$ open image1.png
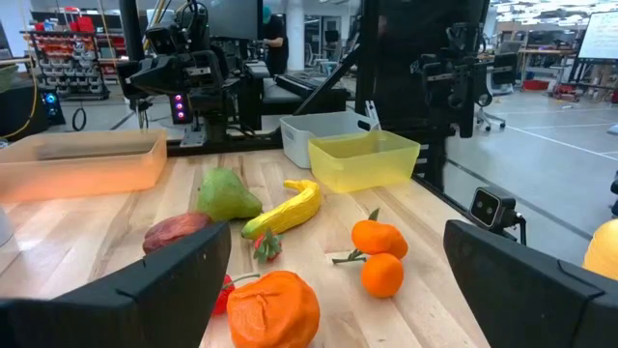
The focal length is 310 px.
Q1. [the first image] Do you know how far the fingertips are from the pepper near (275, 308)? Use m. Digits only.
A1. 0.150

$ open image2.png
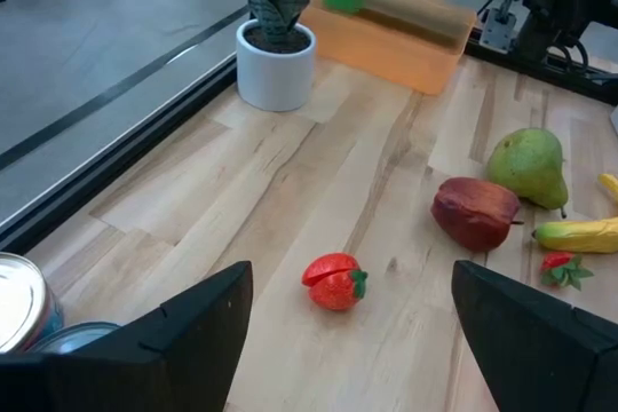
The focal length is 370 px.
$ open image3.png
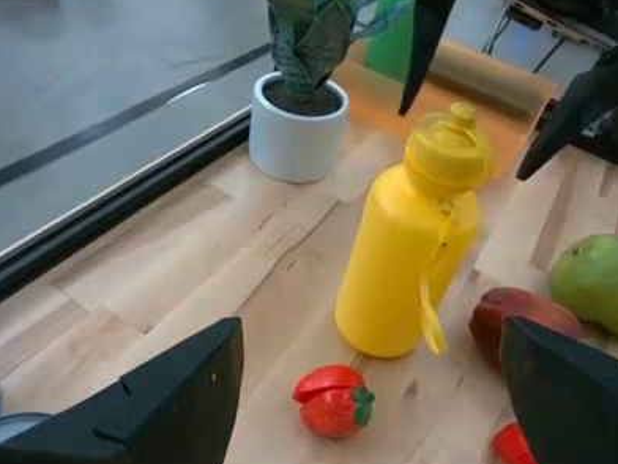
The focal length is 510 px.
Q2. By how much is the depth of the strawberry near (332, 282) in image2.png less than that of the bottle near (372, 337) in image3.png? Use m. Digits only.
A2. 0.084

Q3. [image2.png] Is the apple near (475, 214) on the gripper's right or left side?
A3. right

